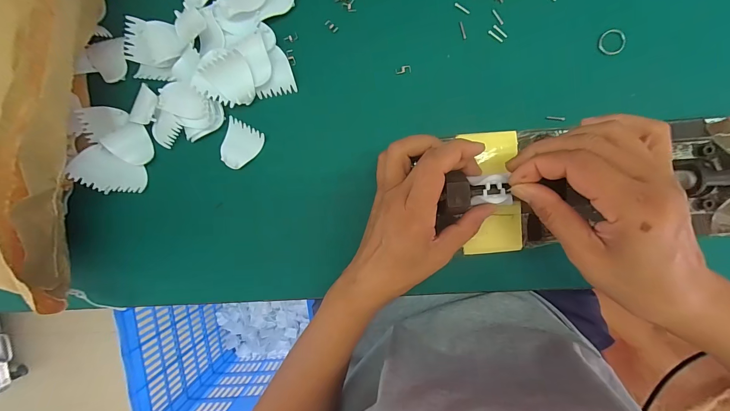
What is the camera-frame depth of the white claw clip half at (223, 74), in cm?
29.2
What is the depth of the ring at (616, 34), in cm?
27.5
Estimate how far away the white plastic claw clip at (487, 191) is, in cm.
25.1
